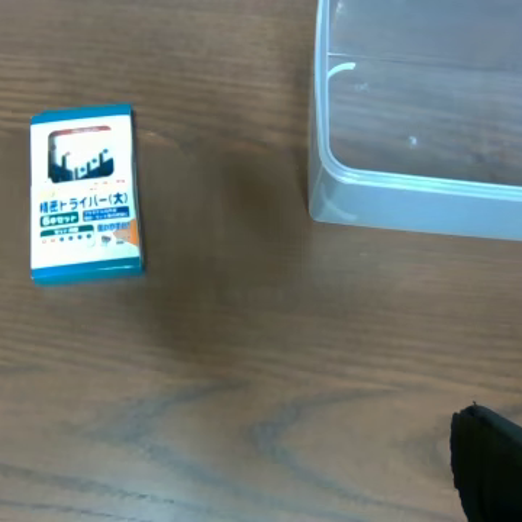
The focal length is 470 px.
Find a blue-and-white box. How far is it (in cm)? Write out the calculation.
Location: (86, 245)
Edge pixels: (31, 198), (135, 190)
Apparent size = √((135 − 31)² + (198 − 190)²) = 104 px
Physical size ≈ 7.6 cm
Distance from the camera = focal length × physical size ÷ apparent size = 470 × 7.6 ÷ 104 = 34.3 cm
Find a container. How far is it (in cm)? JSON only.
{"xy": [499, 108], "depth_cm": 39.9}
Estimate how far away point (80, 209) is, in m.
0.338
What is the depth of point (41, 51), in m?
0.407
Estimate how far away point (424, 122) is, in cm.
39.3
